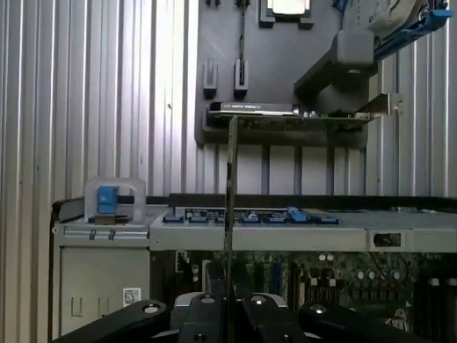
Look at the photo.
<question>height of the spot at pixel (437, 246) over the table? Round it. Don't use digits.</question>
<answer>Seventeen centimetres</answer>
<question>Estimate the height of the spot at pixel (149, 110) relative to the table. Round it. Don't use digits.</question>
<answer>Zero centimetres</answer>
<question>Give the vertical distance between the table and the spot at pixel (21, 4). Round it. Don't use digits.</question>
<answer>Zero centimetres</answer>
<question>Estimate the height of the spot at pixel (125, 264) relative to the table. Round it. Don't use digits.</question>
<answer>Sixteen centimetres</answer>
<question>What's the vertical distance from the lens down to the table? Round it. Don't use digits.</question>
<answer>Forty-two centimetres</answer>
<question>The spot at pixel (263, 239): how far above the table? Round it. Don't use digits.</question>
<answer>Seventeen centimetres</answer>
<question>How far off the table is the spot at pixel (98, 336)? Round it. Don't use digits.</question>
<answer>Thirty-three centimetres</answer>
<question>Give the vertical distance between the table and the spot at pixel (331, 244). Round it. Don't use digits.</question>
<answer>Seventeen centimetres</answer>
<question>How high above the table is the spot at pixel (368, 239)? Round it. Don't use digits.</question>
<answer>Seventeen centimetres</answer>
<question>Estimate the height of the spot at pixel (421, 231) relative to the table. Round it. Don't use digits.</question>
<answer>Seventeen centimetres</answer>
